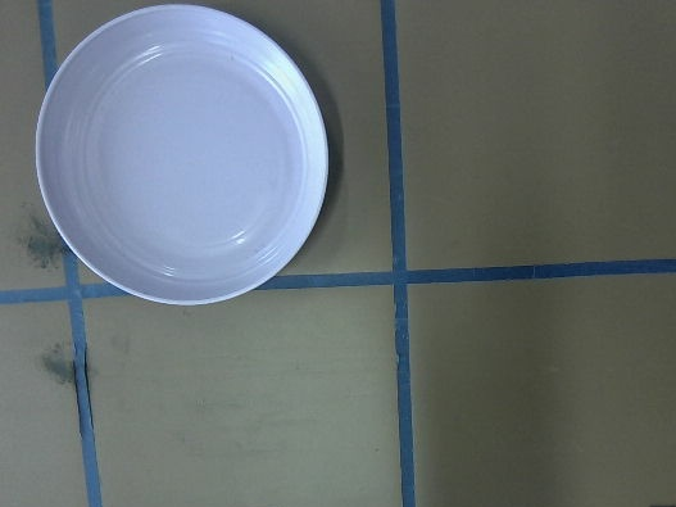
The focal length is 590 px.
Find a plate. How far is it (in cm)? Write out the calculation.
Position in the image: (184, 144)
Endpoints: (36, 154), (327, 154)
Size in pixels = 327 - 36 = 291 px
Physical size: about 19.6 cm
Distance from the camera = focal length * physical size / size in pixels = 590 * 19.6 / 291 = 39.7 cm
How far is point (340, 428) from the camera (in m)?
0.444
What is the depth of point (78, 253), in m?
0.403
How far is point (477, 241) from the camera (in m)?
0.428
